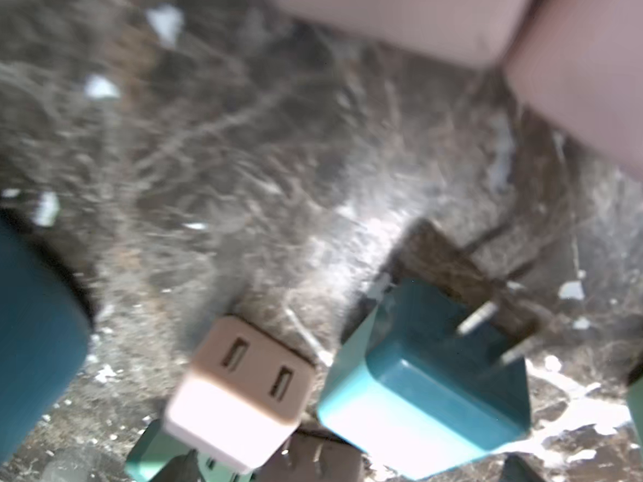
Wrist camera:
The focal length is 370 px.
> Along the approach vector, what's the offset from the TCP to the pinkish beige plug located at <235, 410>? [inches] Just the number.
0.8
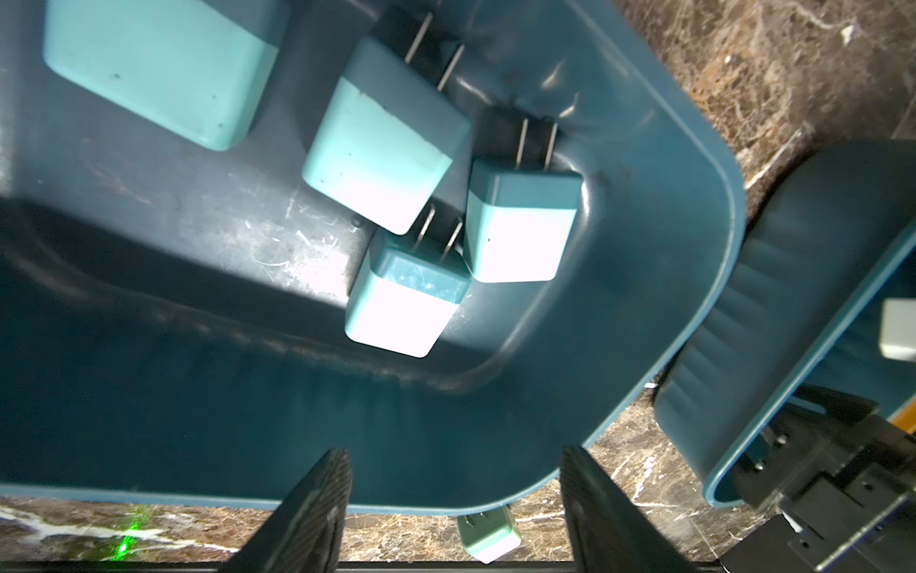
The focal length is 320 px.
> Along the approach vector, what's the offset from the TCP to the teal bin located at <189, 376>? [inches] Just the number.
1.3
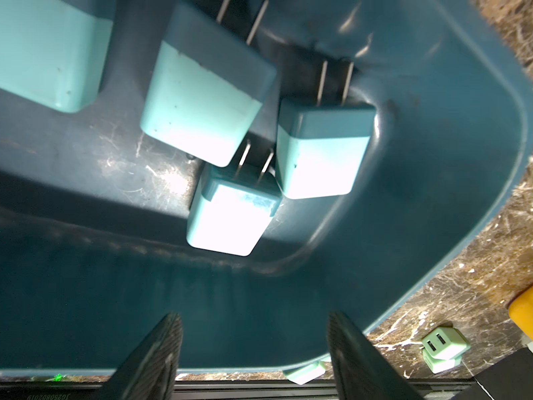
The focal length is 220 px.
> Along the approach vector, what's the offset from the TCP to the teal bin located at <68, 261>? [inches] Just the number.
1.2
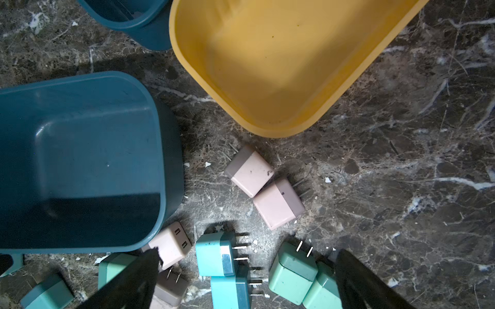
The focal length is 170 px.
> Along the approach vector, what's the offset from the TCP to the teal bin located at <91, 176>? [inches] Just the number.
5.6
